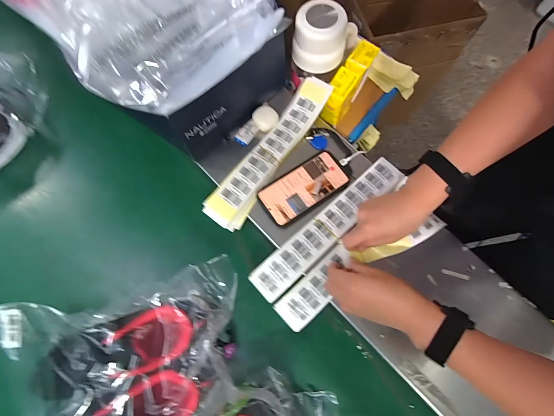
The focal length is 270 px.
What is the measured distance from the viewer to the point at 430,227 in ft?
1.410

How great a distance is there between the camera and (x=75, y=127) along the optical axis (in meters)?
0.540

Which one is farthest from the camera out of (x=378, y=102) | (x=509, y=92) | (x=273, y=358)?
(x=378, y=102)

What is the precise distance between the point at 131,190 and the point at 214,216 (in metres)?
0.188

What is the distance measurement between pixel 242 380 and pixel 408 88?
0.680 m

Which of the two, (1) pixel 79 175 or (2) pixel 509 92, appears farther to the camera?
(1) pixel 79 175

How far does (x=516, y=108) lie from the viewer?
320 mm

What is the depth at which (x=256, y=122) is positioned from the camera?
52.9 cm

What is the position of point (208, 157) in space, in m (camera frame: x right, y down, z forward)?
(-0.127, -0.095, 0.511)

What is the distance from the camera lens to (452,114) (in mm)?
1322

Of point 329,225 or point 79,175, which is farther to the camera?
point 79,175

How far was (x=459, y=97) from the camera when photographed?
53.43 inches

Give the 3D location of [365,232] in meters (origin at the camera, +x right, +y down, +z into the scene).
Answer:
(0.128, 0.036, 0.399)

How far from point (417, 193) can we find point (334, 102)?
24.5 cm

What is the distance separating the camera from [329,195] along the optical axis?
48.9 cm

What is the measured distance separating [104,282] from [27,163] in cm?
28.2

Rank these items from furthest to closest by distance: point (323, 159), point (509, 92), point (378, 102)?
point (378, 102)
point (323, 159)
point (509, 92)

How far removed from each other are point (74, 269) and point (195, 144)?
315 millimetres

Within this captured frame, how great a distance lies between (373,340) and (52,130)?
2.316ft

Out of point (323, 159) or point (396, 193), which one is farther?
point (323, 159)

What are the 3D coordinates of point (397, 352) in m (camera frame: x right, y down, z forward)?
(0.186, 0.224, 0.425)

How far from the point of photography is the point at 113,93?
43.0 centimetres

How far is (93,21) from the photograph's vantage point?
438 mm
